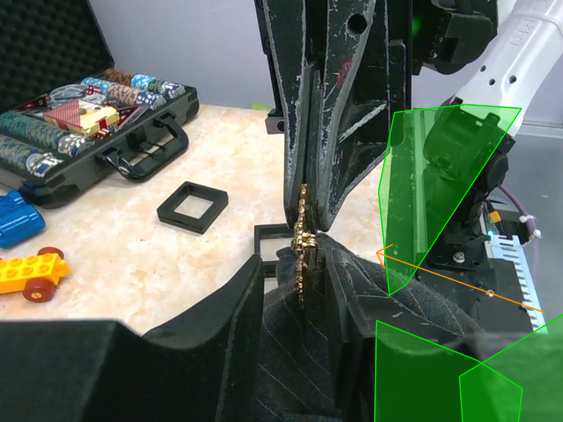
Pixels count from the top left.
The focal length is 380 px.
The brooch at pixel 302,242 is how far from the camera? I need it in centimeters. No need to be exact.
about 13 centimeters
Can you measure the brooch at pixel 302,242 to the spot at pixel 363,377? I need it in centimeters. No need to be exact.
about 6 centimeters
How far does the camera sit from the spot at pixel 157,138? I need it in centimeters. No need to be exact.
about 63 centimeters
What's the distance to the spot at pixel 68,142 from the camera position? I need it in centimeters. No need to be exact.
about 55 centimeters
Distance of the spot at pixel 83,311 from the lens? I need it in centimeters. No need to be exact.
about 41 centimeters
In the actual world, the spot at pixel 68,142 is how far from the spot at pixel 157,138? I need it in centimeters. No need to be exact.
about 13 centimeters
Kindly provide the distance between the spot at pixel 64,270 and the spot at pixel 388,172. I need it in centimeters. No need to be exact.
about 46 centimeters
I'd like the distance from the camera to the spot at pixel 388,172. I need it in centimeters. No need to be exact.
about 59 centimeters
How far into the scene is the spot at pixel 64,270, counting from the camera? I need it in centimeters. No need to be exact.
about 44 centimeters
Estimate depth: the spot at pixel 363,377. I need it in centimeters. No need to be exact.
about 7 centimeters
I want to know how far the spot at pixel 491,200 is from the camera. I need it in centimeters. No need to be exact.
about 53 centimeters
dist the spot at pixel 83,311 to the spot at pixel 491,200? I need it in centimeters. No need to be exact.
about 54 centimeters
